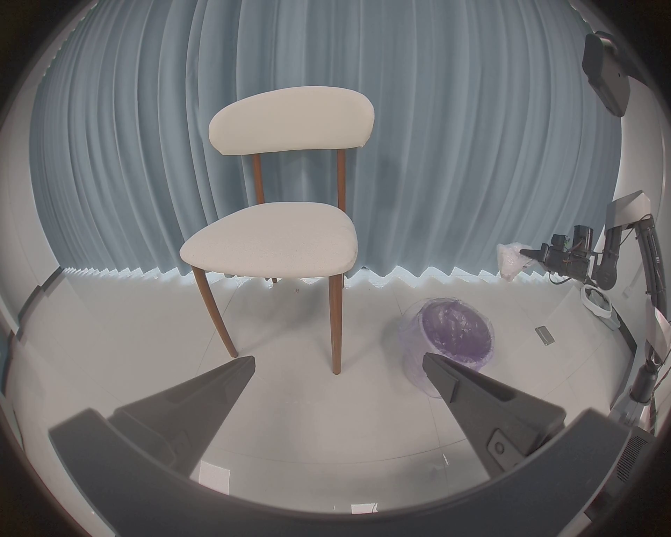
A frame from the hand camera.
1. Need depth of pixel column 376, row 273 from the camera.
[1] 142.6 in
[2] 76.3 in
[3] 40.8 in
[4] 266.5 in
3
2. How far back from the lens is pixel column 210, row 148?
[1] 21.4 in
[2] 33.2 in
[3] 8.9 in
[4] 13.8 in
1
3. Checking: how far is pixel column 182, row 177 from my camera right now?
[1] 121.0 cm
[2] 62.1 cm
2
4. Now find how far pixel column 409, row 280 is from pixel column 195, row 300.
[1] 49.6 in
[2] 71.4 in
1
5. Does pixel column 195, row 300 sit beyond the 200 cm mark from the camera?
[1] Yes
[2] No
2
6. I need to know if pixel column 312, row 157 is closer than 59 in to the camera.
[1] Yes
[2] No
1
